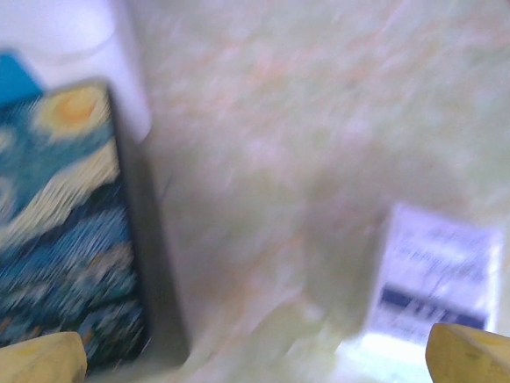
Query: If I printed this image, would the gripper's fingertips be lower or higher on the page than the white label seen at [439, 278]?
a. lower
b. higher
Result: a
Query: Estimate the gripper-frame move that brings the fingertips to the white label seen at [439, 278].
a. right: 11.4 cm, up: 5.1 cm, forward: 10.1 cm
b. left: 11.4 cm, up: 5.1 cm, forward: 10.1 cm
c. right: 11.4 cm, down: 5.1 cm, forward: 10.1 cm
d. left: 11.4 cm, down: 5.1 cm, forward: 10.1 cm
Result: c
